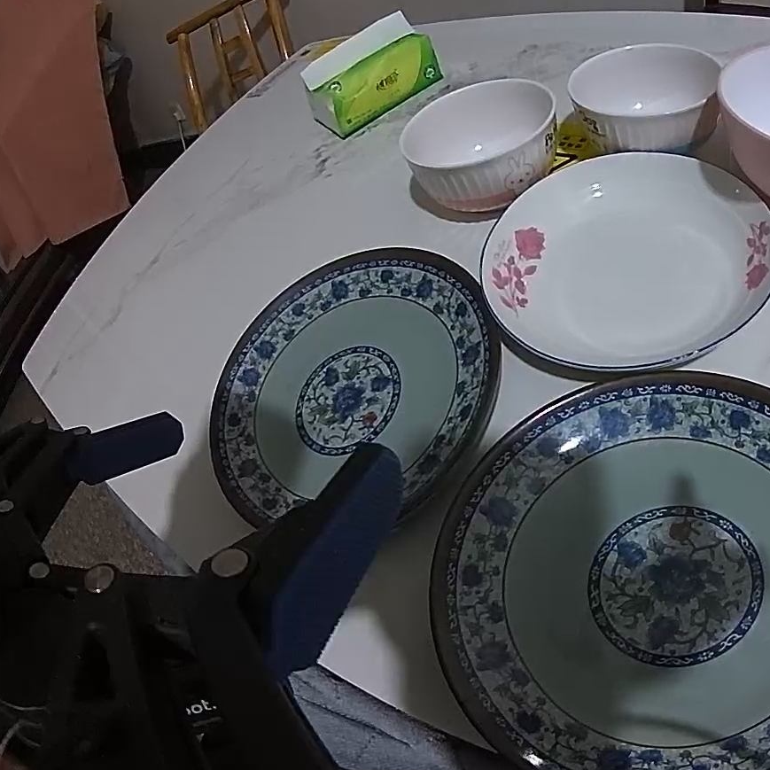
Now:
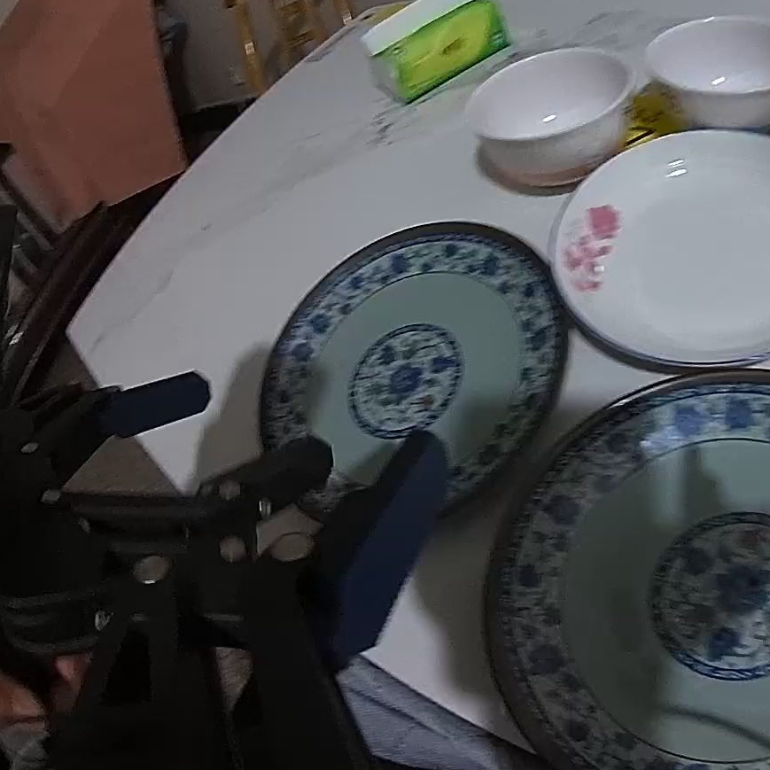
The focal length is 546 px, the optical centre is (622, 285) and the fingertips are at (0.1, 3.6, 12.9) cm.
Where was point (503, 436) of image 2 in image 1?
[441, 446]
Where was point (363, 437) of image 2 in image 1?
[310, 454]
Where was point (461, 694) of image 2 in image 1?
[416, 696]
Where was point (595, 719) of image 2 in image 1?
[545, 711]
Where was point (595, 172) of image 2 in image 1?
[520, 196]
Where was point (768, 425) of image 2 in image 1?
[690, 423]
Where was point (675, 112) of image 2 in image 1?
[597, 137]
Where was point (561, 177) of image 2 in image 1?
[490, 202]
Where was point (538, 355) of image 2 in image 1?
[470, 369]
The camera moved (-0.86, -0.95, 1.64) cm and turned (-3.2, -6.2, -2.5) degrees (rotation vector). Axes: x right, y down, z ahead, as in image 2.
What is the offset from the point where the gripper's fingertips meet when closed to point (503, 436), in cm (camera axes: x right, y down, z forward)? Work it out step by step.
In image 1: (441, 446)
Lens distortion: too large to triangulate
Depth ≈ 24.5 cm
Right of the camera ≈ -5.6 cm
Down from the camera ≈ 7.1 cm
From the fingertips = (right, down, depth) − fingertips = (-5.6, 7.1, 24.5) − (0.1, 3.6, 12.9) = (-5.7, 3.5, 11.6) cm
Between the fingers? no
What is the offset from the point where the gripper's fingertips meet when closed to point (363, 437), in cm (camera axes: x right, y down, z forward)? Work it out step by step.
In image 1: (310, 454)
Lens distortion: too large to triangulate
Depth ≈ 26.2 cm
Right of the camera ≈ -13.9 cm
Down from the camera ≈ 8.2 cm
From the fingertips = (right, down, depth) − fingertips = (-13.9, 8.2, 26.2) − (0.1, 3.6, 12.9) = (-14.0, 4.6, 13.3) cm
Between the fingers? no
